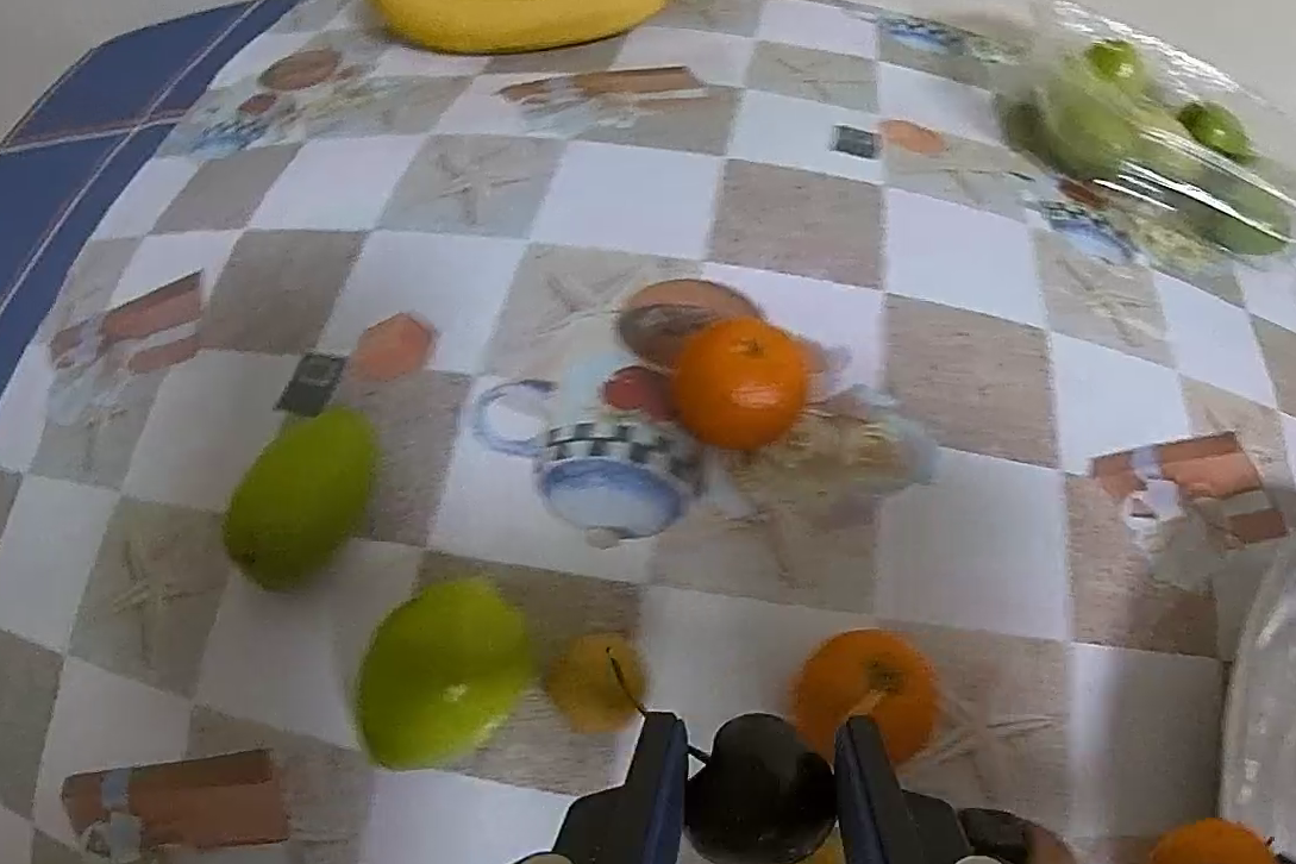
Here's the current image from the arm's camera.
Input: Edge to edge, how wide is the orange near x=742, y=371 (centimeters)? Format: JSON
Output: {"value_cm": 4}
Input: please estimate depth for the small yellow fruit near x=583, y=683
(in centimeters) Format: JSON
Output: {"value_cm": 17}
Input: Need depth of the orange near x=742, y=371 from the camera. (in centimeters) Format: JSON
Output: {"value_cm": 20}
